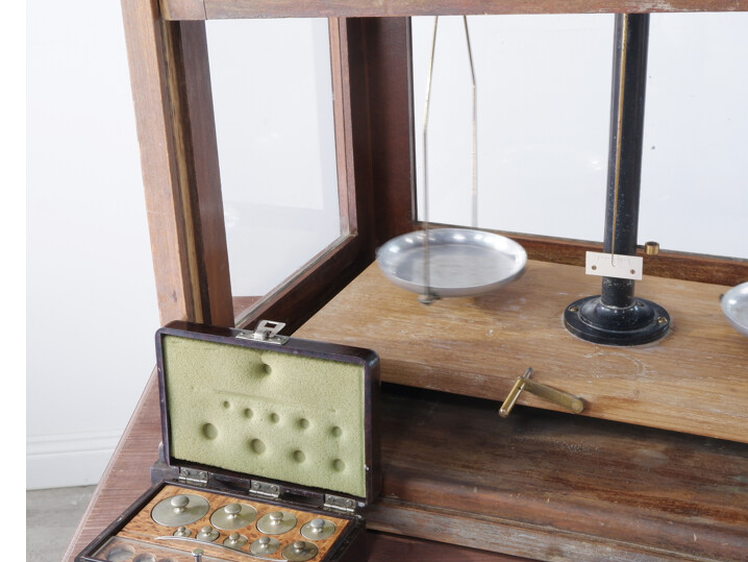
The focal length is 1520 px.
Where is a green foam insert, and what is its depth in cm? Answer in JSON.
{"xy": [267, 414], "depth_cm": 88.8}
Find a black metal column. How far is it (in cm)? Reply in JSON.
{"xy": [621, 203], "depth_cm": 96.2}
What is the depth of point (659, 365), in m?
0.944
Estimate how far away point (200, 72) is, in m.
0.905
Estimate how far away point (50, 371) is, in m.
1.396
